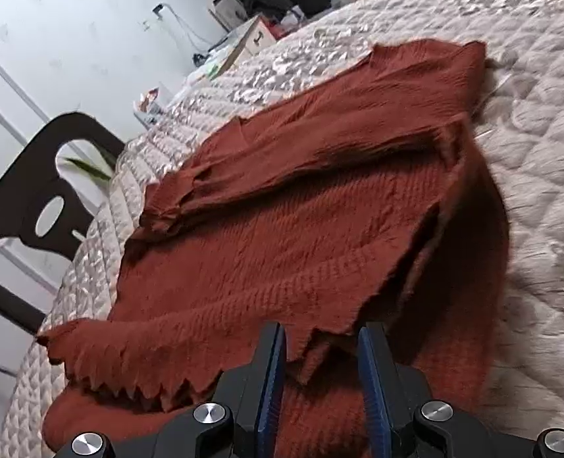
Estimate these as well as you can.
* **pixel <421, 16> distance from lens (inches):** 15.5
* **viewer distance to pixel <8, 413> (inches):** 16.1
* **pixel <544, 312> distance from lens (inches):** 5.4
